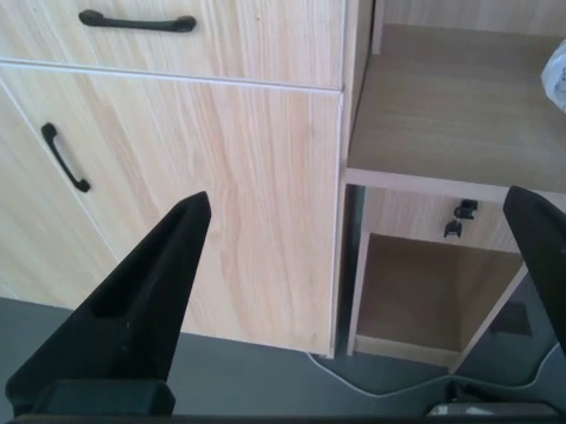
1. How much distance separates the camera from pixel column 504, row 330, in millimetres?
1047 millimetres
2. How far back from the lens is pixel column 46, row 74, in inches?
20.8 inches
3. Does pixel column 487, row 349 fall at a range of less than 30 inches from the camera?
no
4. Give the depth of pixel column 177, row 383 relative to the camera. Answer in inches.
41.6 inches
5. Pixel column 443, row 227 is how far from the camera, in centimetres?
56.7 centimetres
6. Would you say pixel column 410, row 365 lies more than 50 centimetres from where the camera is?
yes
